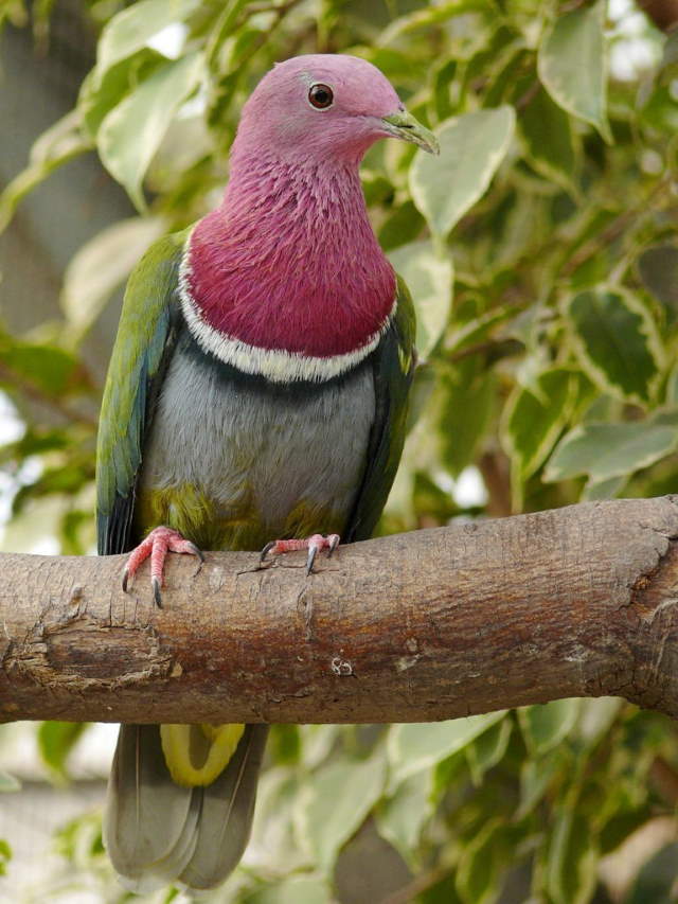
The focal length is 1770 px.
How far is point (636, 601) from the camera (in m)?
0.421
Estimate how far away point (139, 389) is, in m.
0.505
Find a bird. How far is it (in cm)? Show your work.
Position in the image: (249, 417)
Edges: (147, 887), (332, 54)
Apparent span = sqrt((332 - 147)^2 + (887 - 54)^2) = 853 px
Actual span: about 24.0 cm
Depth = focal length * actual span / apparent span = 1770 * 24.0 / 853 = 49.8 cm
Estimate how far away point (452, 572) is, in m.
0.432
